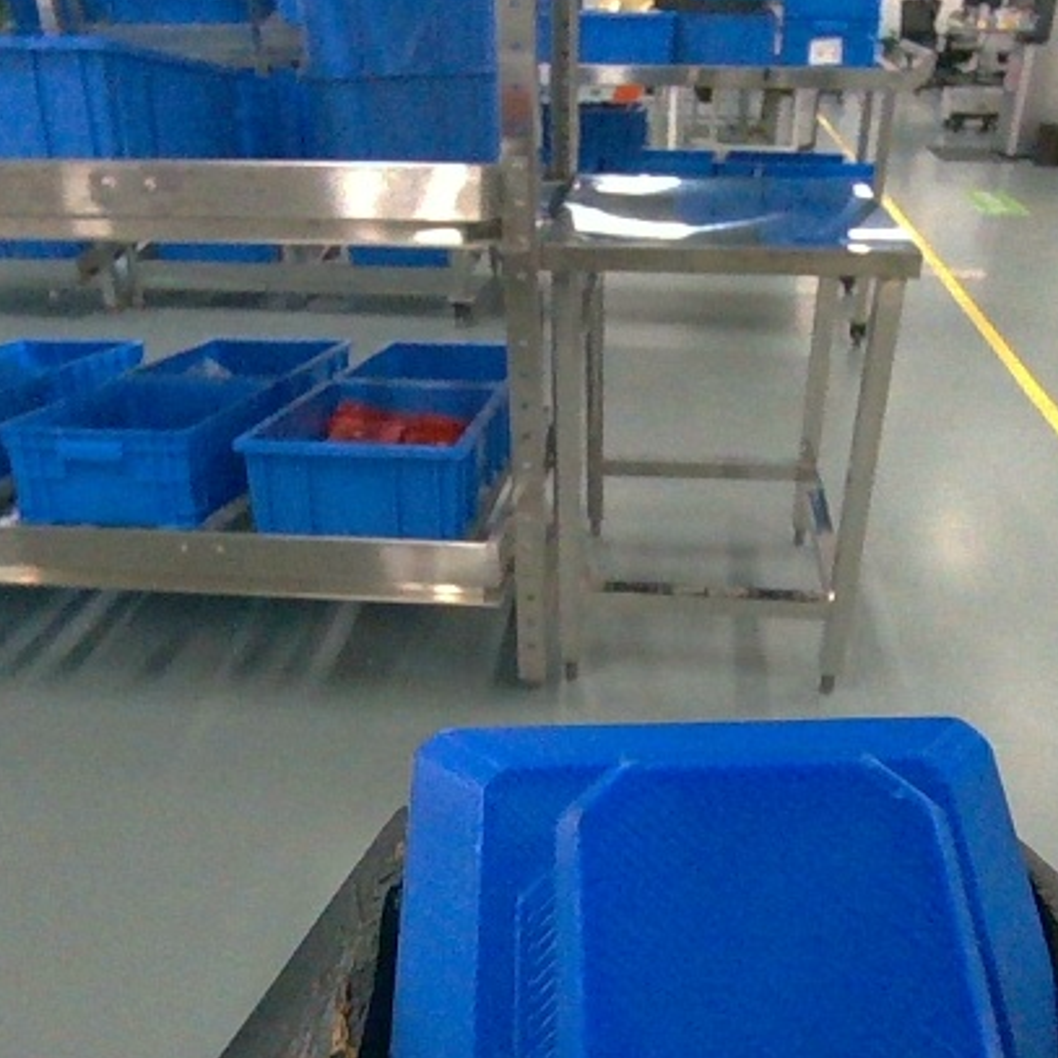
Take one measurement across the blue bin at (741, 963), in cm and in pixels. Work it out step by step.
True size ~ 4.5 cm
Endpoints: (399, 963), (1048, 963)
Apparent size = 1048 - 399 = 649 px
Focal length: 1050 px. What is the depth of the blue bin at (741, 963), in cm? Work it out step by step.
Distance = focal length * true size / apparent size = 1050 * 4.5 / 649 = 7.3 cm
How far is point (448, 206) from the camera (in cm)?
134.9
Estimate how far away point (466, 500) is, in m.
1.632
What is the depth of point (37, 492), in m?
1.697
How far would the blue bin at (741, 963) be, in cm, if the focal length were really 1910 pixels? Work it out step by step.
Distance = focal length * true size / apparent size = 1910 * 4.5 / 649 = 13.2 cm
